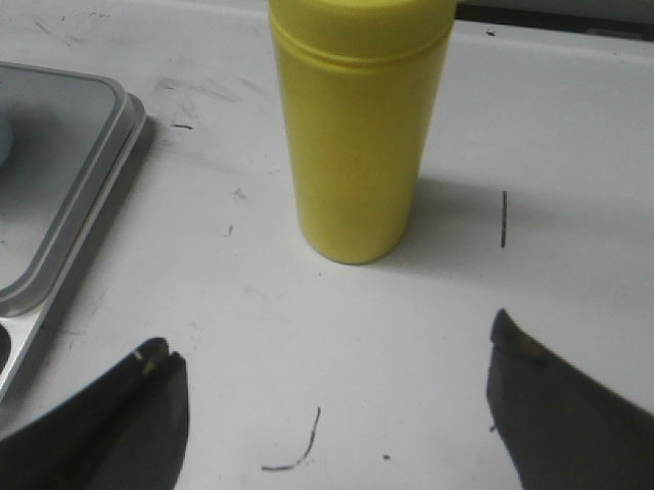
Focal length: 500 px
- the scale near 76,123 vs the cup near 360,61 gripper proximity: the cup
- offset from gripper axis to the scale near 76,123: 14.3 cm to the left, 2.9 cm up
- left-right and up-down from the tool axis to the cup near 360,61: 0.8 cm to the right, 6.6 cm up
